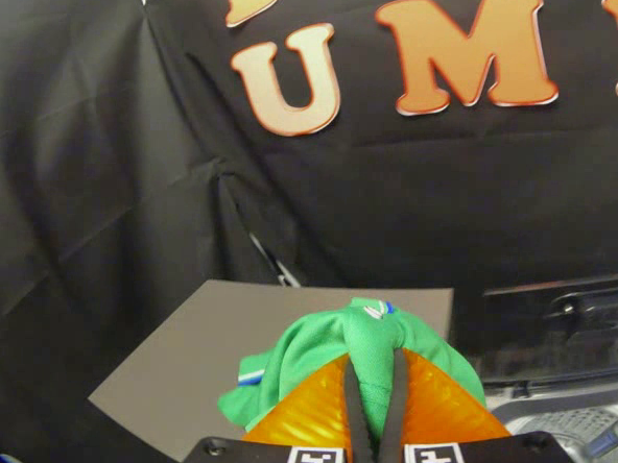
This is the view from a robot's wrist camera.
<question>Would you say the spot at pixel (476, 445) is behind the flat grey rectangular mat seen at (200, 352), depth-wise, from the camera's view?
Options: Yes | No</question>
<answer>No</answer>
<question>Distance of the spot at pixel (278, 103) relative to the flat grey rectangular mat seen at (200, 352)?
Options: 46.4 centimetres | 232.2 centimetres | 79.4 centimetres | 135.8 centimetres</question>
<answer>79.4 centimetres</answer>
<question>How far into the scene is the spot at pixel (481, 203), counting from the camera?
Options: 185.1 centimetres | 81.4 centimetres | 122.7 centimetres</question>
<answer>81.4 centimetres</answer>
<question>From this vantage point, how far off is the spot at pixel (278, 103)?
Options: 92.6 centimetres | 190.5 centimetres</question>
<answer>92.6 centimetres</answer>
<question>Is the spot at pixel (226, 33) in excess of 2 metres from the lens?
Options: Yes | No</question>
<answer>No</answer>
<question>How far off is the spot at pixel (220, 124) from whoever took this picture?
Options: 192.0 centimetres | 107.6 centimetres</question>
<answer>107.6 centimetres</answer>
